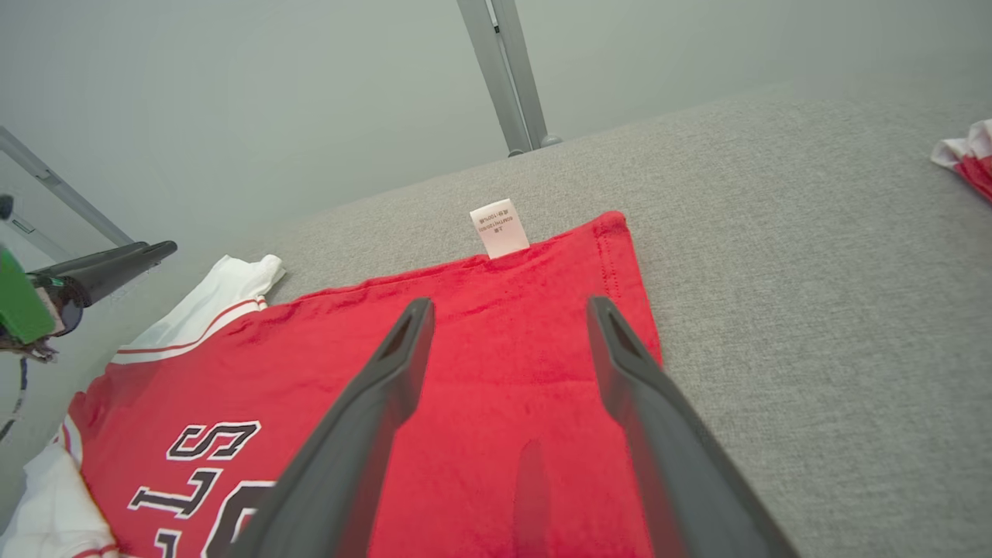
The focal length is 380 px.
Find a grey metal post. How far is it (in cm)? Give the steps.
Pixel: (504, 77)
Endpoints: (484, 78), (529, 63)
Span in pixels = √((529 - 484)² + (78 - 63)²) = 47 px
Real span ≈ 6.8 cm
Distance from the camera = focal length × real span / span in pixels = 380 × 6.8 / 47 = 55.0 cm
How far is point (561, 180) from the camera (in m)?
0.296
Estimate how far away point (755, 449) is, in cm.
13.4
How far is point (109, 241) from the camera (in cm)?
85.9
